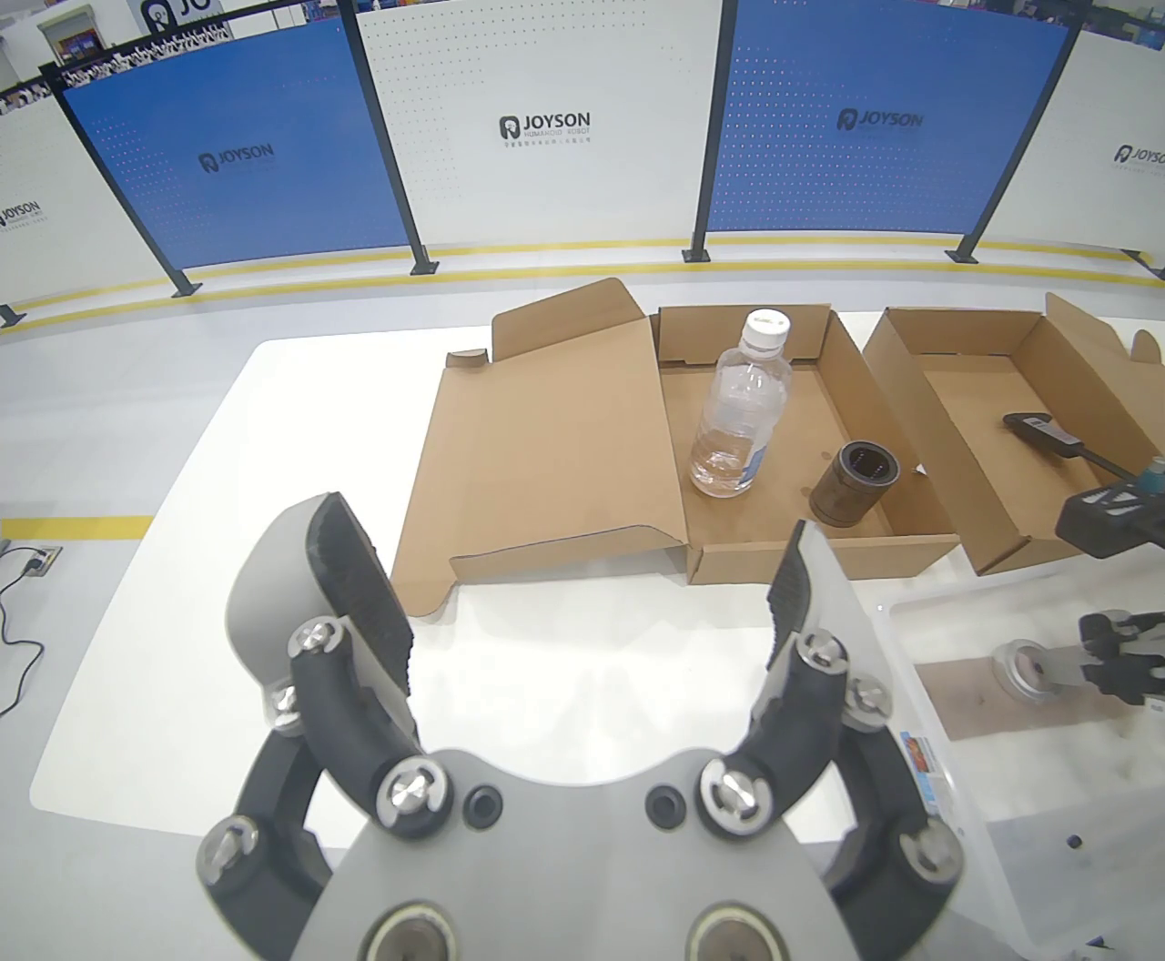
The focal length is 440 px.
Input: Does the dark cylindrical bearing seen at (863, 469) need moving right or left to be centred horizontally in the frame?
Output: Left.
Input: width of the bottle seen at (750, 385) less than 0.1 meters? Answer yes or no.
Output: Yes.
